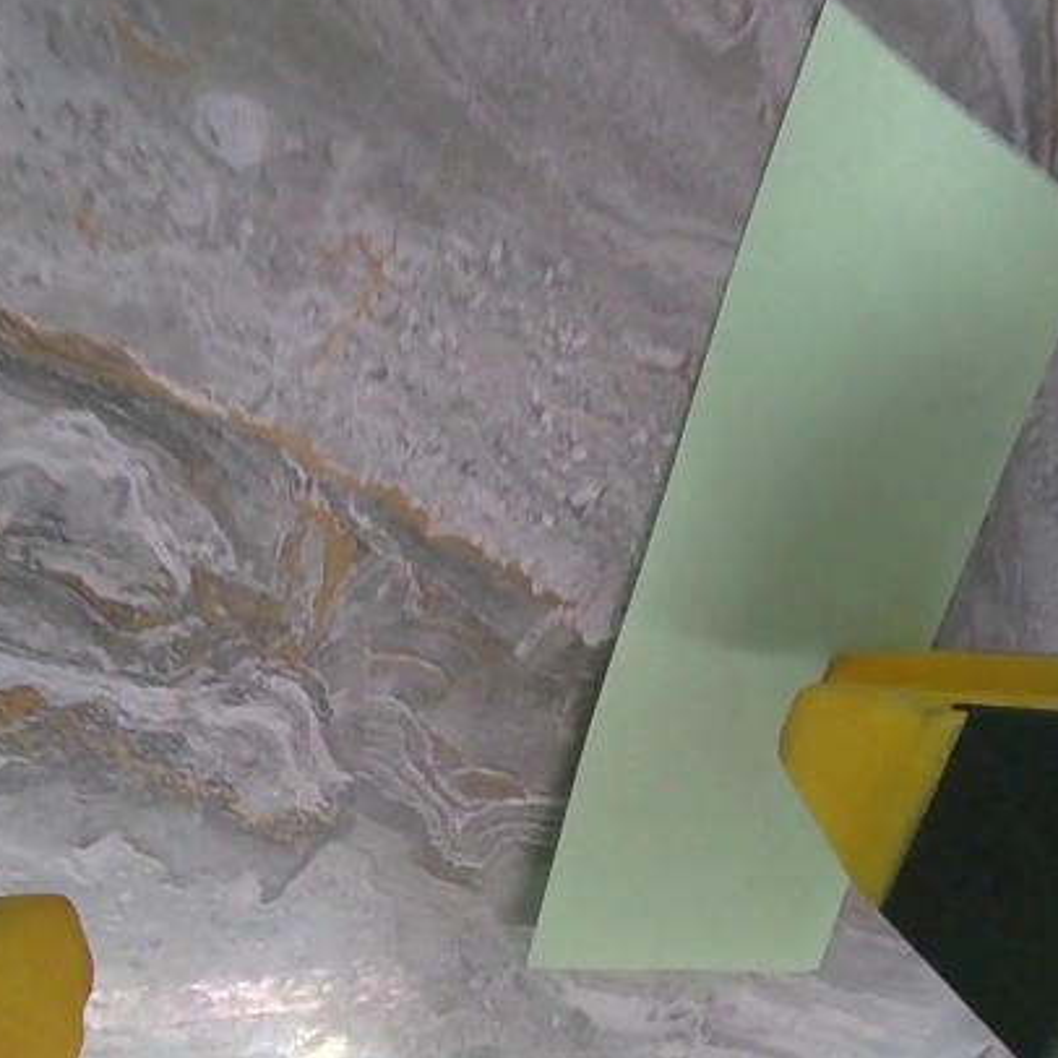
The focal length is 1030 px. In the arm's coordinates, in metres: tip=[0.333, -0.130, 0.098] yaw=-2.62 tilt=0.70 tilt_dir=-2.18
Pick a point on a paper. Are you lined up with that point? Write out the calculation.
Paper: at (910, 269)
Going straight down, the gripper lands at: (269, 716)
Gap right in the image ≈ 0.150 m
Gap up in the image ≈ 0.076 m
Image right, in the arm's axes = (cos(yaw), sin(yaw)) = (cos(-2.62), sin(-2.62)) = (-0.867, -0.498)
Image up, in the arm's axes = (-sin(yaw), cos(yaw)) = (0.498, -0.867)
Move = gap right × image right + gap up × image up = 0.150 × (-0.867, -0.498) + 0.076 × (0.498, -0.867) = (-0.092, -0.141) m
New position = tip + move = (0.333, -0.130) + (-0.092, -0.141) = (0.241, -0.271) m
Length of the move = √((-0.092)² + (-0.141)²) = 0.168 m
Lined up (within 0.02 m)? 0.168 ≥ 0.02, so no
